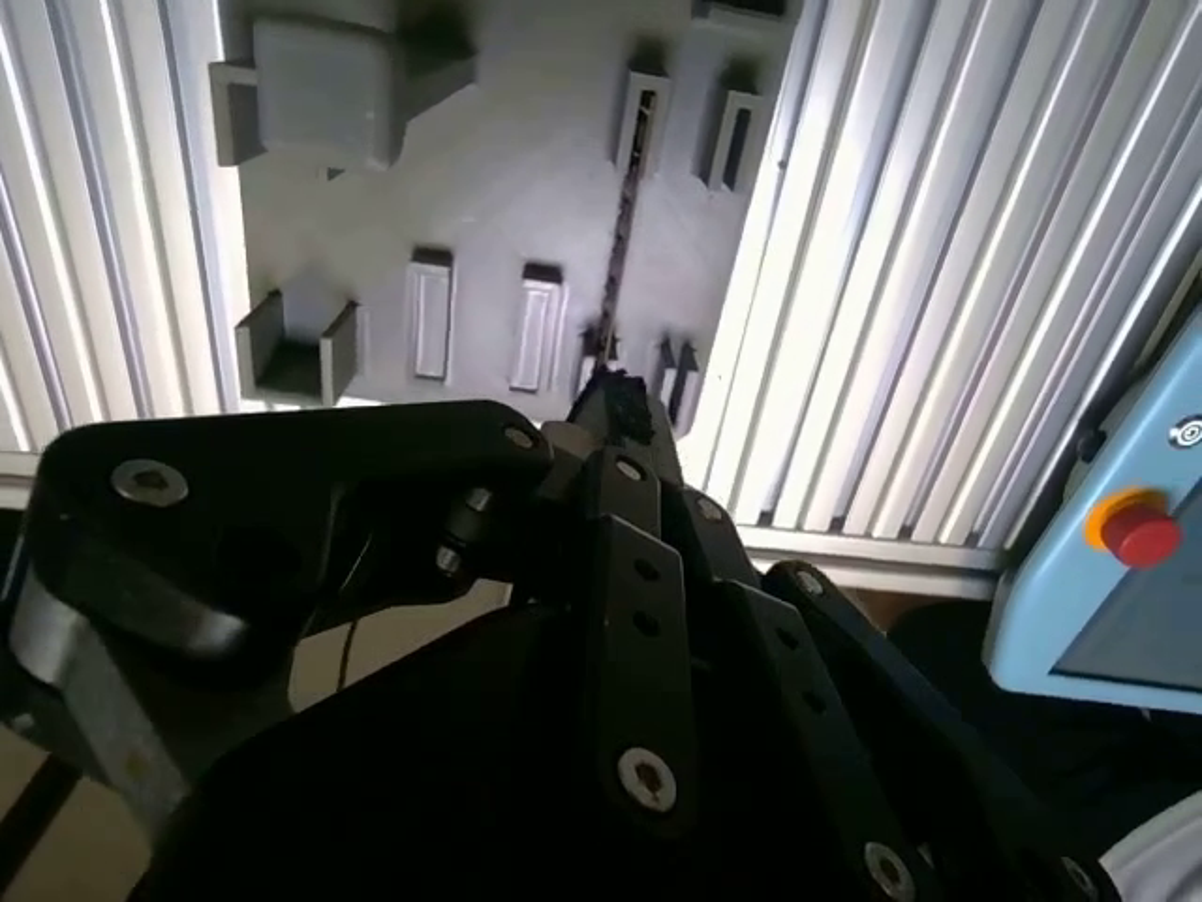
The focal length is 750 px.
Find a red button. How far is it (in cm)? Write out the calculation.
Position in the image: (1140, 534)
Endpoints: (1117, 511), (1165, 559)
Size in the image = √((1165 - 1117)² + (559 - 511)²) = 68 px
Physical size ≈ 3.0 cm
Depth = focal length · physical size / size in the image = 750 · 3.0 / 68 = 33.1 cm
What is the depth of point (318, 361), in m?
0.33
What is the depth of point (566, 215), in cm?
30.5
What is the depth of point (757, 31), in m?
0.27
